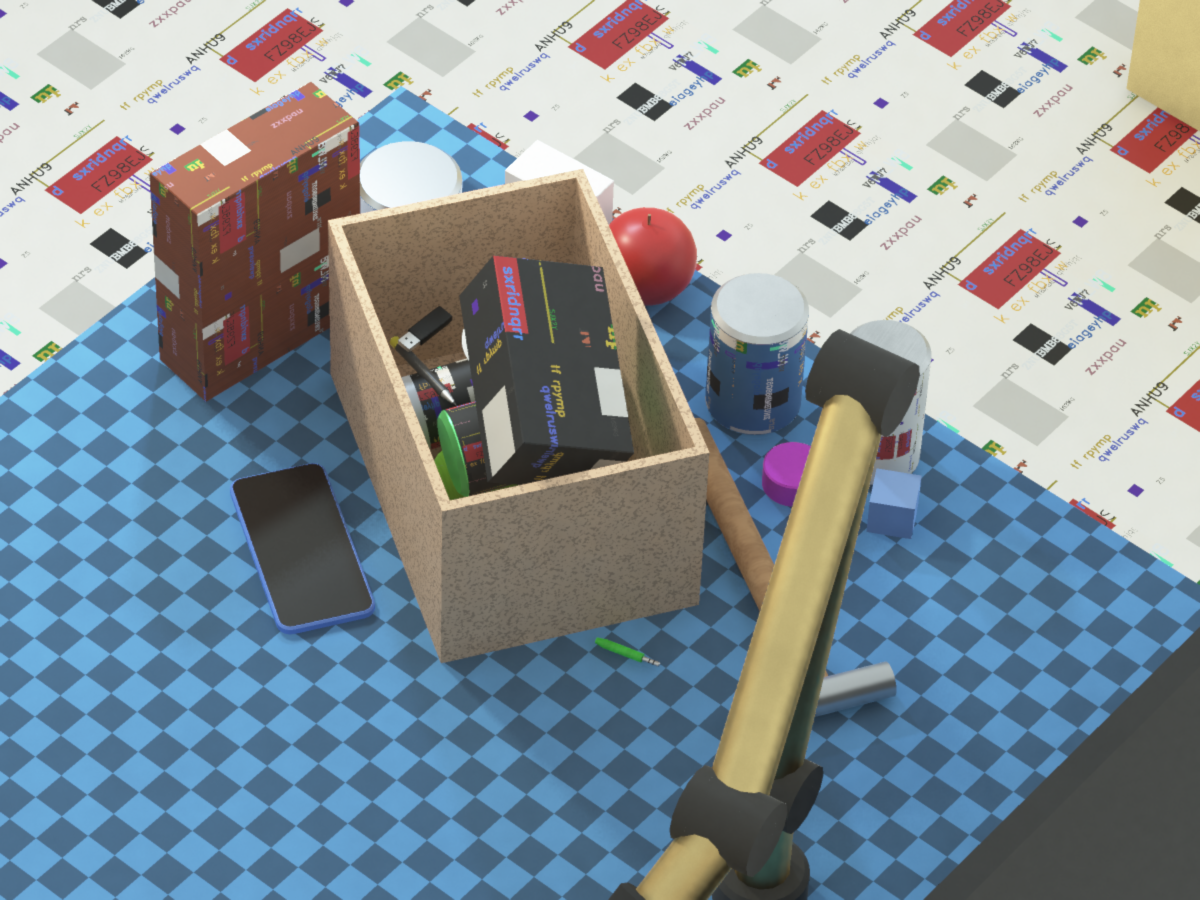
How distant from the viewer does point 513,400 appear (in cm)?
350.2

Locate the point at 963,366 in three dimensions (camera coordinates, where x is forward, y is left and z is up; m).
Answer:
(4.989, -0.370, 0.085)

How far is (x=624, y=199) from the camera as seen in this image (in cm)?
513.4

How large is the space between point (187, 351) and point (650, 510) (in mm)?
421

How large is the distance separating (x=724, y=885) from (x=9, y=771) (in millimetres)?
525

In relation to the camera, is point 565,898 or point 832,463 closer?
point 832,463

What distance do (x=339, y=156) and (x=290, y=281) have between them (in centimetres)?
11.4

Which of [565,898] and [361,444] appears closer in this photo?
[565,898]

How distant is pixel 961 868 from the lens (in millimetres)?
3096

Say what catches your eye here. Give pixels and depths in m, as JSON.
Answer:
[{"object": "pen", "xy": [422, 370], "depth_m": 3.671}, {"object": "box", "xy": [251, 238], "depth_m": 3.675}]

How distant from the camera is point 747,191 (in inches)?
202.66

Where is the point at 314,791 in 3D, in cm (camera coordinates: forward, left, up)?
(351.6, 20.5, -24.5)

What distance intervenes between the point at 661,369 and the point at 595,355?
5.3 centimetres

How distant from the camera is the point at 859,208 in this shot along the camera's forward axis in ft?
16.85

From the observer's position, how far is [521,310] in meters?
3.54

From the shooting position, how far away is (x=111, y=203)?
5108mm

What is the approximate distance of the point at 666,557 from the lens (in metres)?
3.59
